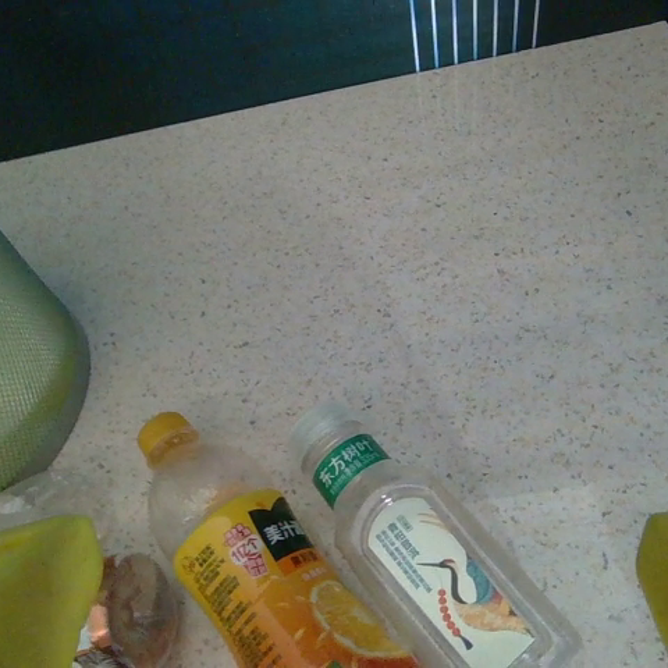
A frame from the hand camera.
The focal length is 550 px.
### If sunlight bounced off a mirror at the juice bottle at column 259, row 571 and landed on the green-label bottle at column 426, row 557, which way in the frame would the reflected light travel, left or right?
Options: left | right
right

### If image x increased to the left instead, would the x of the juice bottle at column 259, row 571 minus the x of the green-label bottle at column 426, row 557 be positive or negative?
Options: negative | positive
positive

